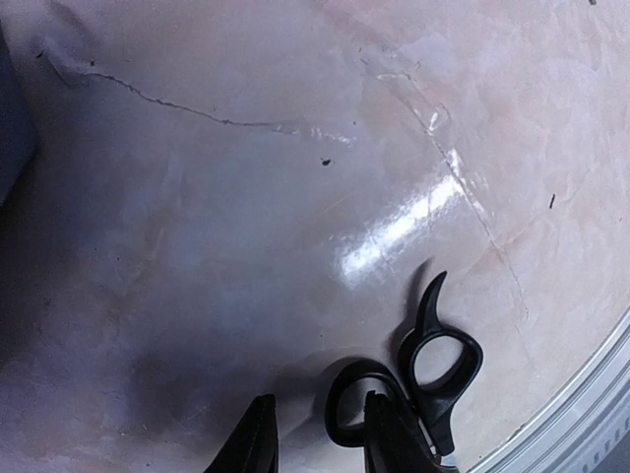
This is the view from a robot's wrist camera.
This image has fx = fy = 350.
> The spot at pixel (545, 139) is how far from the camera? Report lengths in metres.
0.094
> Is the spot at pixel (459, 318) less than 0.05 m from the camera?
No
